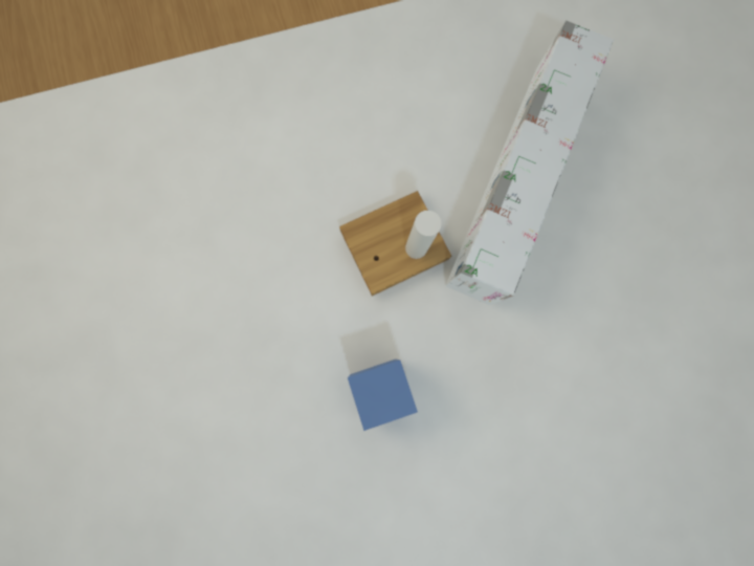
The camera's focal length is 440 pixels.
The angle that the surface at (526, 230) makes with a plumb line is 90 deg.
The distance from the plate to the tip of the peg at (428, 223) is 6.6 cm.
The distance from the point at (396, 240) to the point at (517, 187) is 9.5 cm.
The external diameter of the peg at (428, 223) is 1.6 cm.
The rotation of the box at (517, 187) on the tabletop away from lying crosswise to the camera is 66 deg.
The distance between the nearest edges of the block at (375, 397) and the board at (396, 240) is 5.1 cm.
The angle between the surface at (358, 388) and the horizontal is 0 deg.
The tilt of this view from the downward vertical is 9 deg.
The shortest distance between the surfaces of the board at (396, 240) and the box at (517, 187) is 0.5 cm.
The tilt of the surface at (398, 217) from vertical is 90 deg.
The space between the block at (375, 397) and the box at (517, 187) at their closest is 6.9 cm.
